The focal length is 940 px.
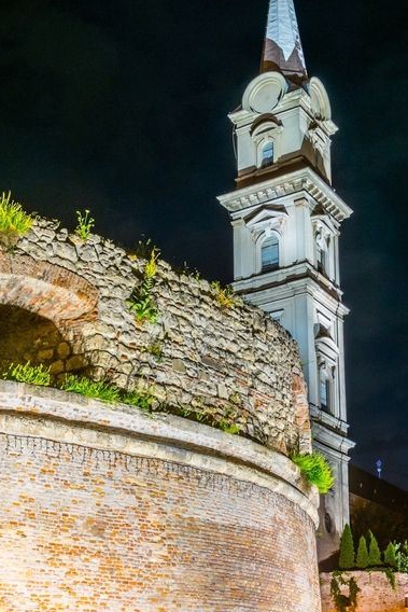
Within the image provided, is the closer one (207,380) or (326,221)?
(207,380)

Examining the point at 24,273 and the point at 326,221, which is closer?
the point at 24,273

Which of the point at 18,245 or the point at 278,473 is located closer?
the point at 18,245

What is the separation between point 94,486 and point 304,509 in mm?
4771

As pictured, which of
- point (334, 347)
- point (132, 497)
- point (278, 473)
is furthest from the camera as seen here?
point (334, 347)

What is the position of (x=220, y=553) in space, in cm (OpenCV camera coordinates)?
(21, 307, 1147)

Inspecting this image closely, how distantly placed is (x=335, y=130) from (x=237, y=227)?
9.83 m

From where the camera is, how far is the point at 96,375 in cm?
1115

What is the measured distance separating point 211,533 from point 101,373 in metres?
2.43

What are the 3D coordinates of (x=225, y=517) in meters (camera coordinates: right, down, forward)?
(0.28, 2.69, 11.76)

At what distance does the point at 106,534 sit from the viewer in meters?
10.4

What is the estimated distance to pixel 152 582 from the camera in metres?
10.6

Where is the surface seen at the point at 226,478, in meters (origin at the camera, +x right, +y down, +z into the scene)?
(0.30, 2.24, 12.01)

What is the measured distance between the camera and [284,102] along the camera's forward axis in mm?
56983

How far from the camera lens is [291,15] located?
210 ft

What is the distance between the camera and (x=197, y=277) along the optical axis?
1301 centimetres

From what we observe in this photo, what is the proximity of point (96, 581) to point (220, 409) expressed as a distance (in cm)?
321

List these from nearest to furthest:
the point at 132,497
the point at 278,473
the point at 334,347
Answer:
the point at 132,497 → the point at 278,473 → the point at 334,347

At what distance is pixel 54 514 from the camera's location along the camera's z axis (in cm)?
1004

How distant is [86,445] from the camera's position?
1058 cm

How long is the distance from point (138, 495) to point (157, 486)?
0.33 metres

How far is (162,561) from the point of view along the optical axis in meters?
10.7

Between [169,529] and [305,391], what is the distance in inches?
185
